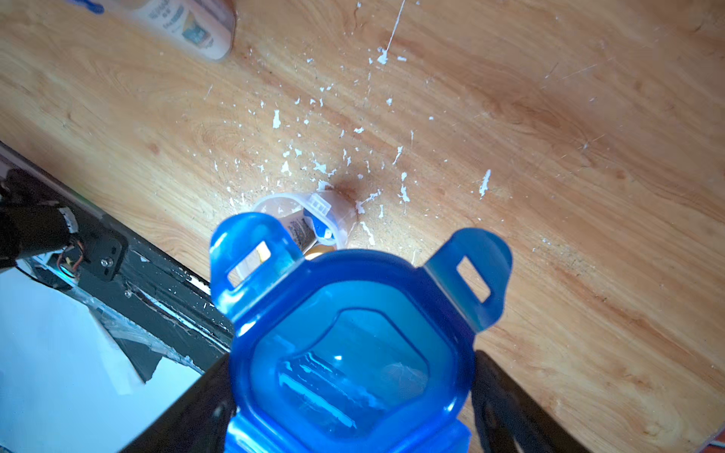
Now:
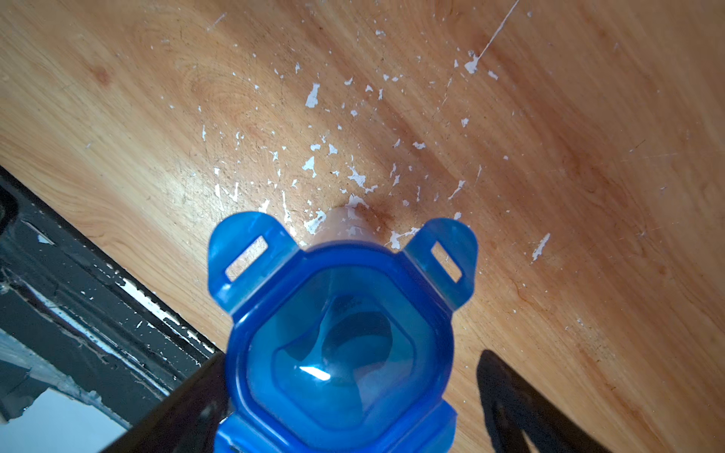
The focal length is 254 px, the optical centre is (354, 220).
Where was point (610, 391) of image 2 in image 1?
[601, 303]
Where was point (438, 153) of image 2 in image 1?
[375, 131]
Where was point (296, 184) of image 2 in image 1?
[279, 183]
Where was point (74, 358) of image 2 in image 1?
[172, 334]
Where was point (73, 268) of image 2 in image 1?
[161, 274]
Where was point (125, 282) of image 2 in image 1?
[191, 278]
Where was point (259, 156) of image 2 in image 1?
[252, 171]
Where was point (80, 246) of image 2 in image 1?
[163, 259]
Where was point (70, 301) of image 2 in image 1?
[163, 296]
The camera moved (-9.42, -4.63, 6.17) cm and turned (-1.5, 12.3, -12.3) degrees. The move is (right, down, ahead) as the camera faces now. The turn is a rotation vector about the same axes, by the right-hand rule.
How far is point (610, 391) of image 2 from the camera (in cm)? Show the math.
In image 1: (601, 303)
Lens distortion: small, but non-square pixels can throw off triangulation
Estimated depth ~ 28.3 cm
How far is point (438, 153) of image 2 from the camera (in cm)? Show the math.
In image 1: (375, 131)
Lens distortion: small
Corrected for the turn = (375, 131) rotated by (1.5, -12.3, 12.3) degrees = (340, 124)
Parallax in x = 340 - 438 = -98 px
Pixels from centre = 340 - 354 = -14 px
Depth = (focal length * move right - pixels from centre * move ahead) / parallax = (254 * (-9.42) - (-14) * 6.17) / (-98) = (-2392.68 - (-86.38)) / (-98) = -2306.3 / (-98) = 23.5 cm
